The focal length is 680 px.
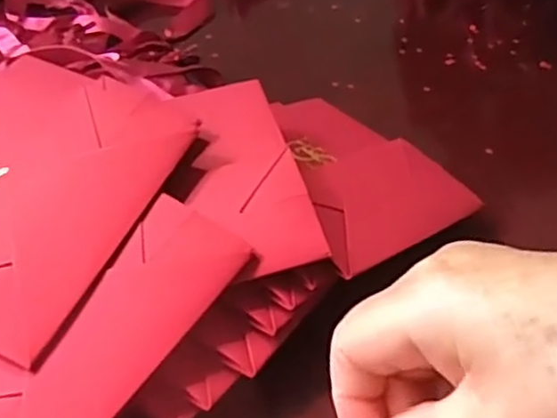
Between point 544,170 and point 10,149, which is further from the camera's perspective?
point 544,170

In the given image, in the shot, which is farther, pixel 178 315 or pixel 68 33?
pixel 68 33

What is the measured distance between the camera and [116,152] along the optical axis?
13.22 inches

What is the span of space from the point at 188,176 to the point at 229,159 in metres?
0.023

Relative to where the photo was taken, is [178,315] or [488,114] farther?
[488,114]

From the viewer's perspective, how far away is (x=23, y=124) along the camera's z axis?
1.168 feet

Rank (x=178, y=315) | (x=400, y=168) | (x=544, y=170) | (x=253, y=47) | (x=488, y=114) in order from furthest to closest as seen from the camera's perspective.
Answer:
1. (x=253, y=47)
2. (x=488, y=114)
3. (x=544, y=170)
4. (x=400, y=168)
5. (x=178, y=315)

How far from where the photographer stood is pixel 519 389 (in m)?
0.183

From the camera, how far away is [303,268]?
32.0 centimetres

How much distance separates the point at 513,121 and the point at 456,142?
6.7 cm

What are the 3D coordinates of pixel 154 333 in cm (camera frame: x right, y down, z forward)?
(-5.1, 5.1, 28.8)

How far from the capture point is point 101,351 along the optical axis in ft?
0.929

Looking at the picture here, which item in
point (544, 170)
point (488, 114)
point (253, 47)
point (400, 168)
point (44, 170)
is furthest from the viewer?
point (253, 47)

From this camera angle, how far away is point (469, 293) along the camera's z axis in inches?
7.77

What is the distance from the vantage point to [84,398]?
273mm

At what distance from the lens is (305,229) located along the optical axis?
320 millimetres

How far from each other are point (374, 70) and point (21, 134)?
0.311 m

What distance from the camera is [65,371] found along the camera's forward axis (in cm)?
27.8

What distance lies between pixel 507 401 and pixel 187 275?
15.7cm

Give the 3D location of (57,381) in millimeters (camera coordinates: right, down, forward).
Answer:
(-87, 68, 276)

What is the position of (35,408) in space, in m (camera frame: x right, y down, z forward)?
(-0.094, 0.076, 0.270)

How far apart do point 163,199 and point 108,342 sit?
0.243 ft

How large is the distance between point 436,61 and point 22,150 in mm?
373
